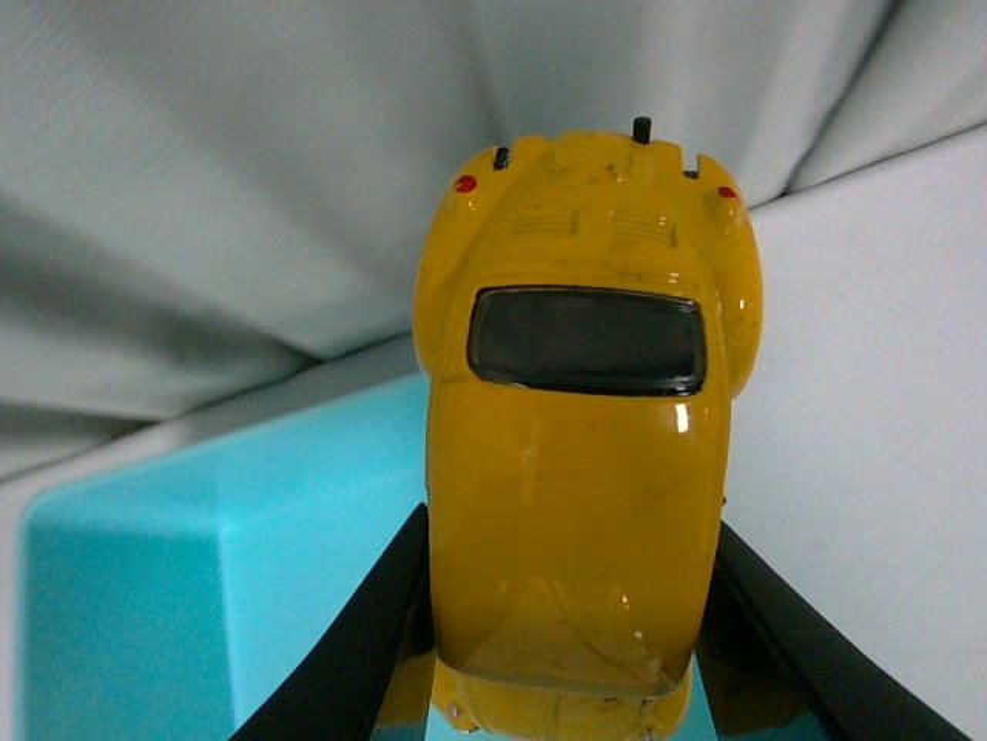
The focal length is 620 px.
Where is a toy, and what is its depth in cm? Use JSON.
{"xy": [579, 511], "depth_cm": 7.0}
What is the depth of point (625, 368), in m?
0.069
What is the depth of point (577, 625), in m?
0.072
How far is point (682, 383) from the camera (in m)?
0.069
